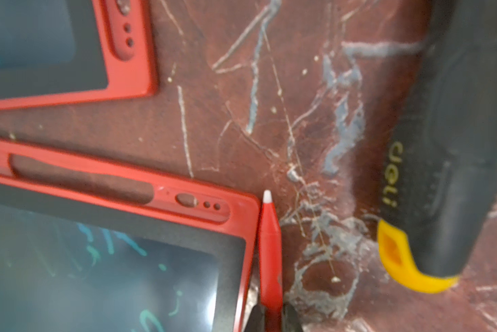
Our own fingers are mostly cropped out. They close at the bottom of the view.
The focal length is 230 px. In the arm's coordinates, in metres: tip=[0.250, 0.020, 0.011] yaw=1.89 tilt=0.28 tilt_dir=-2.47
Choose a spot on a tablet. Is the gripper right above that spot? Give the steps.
Tablet: pixel (99, 290)
Where the gripper would land: (273, 316)
Gap right in the picture ≈ -0.074 m
Gap up in the picture ≈ 0.008 m
Picture right, in the arm's axes = (cos(yaw), sin(yaw)) = (cos(1.89), sin(1.89)) = (-0.314, 0.949)
Picture up, in the arm's axes = (-sin(yaw), cos(yaw)) = (-0.949, -0.314)
Move = gap right × picture right + gap up × picture up = -0.074 × (-0.314, 0.949) + 0.008 × (-0.949, -0.314) = (0.016, -0.073) m
Target = tip + move = (0.250, 0.020) + (0.016, -0.073) = (0.266, -0.053) m
Length of the move = √(0.016² + (-0.073)²) = 0.075 m
Lined up (within 0.02 m)? 0.075 ≥ 0.02, so no
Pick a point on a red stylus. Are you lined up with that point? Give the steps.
Red stylus: pixel (269, 225)
Where the gripper would land: (273, 316)
Gap right in the picture ≈ -0.002 m
Gap up in the picture ≈ 0.040 m
Picture right, in the arm's axes = (cos(yaw), sin(yaw)) = (cos(1.89), sin(1.89)) = (-0.314, 0.949)
Picture up, in the arm's axes = (-sin(yaw), cos(yaw)) = (-0.949, -0.314)
Move = gap right × picture right + gap up × picture up = -0.002 × (-0.314, 0.949) + 0.040 × (-0.949, -0.314) = (-0.037, -0.014) m
Target = tip + move = (0.250, 0.020) + (-0.037, -0.014) = (0.213, 0.006) m
Length of the move = √((-0.037)² + (-0.014)²) = 0.040 m
Lined up (within 0.02 m)? 0.040 ≥ 0.02, so no
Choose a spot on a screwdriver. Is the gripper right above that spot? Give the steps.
Screwdriver: pixel (444, 162)
Where the gripper would land: (273, 316)
Gap right in the picture ≈ 0.042 m
Gap up in the picture ≈ 0.063 m
Picture right, in the arm's axes = (cos(yaw), sin(yaw)) = (cos(1.89), sin(1.89)) = (-0.314, 0.949)
Picture up, in the arm's axes = (-sin(yaw), cos(yaw)) = (-0.949, -0.314)
Move = gap right × picture right + gap up × picture up = 0.042 × (-0.314, 0.949) + 0.063 × (-0.949, -0.314) = (-0.073, 0.020) m
Target = tip + move = (0.250, 0.020) + (-0.073, 0.020) = (0.177, 0.040) m
Length of the move = √((-0.073)² + 0.020²) = 0.076 m
Lined up (within 0.02 m)? 0.076 ≥ 0.02, so no
